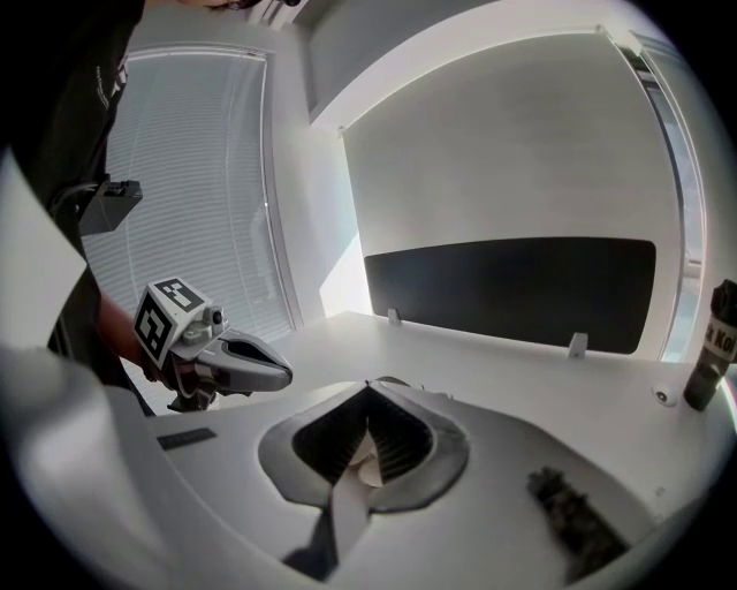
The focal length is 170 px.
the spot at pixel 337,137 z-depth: 30.5 in.
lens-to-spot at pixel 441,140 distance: 18.6 in.
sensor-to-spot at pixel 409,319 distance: 22.3 in.
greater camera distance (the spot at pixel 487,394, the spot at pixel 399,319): The spot at pixel 399,319.
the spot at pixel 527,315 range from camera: 12.4 in.
